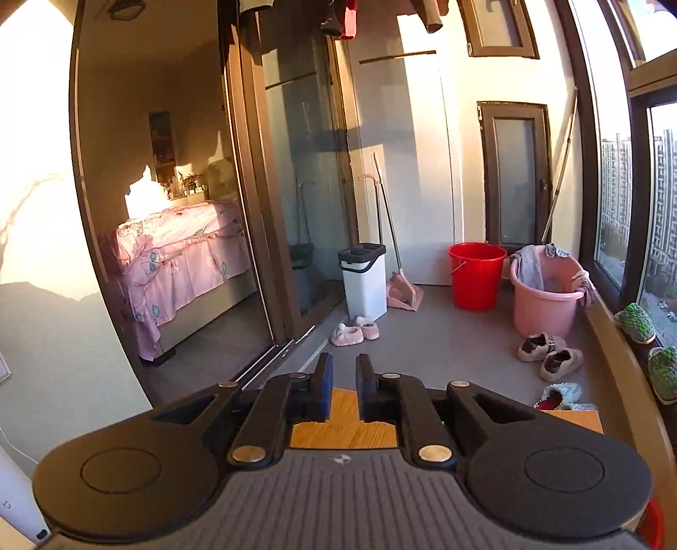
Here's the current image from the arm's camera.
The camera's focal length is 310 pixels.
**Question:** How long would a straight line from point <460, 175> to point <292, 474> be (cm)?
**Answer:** 192.1

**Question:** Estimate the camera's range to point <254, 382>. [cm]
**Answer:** 124.6

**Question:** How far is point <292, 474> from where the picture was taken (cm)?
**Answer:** 5.3

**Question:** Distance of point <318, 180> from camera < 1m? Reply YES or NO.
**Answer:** NO

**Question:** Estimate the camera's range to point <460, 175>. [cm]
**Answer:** 169.4

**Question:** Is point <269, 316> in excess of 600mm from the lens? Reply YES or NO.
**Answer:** YES

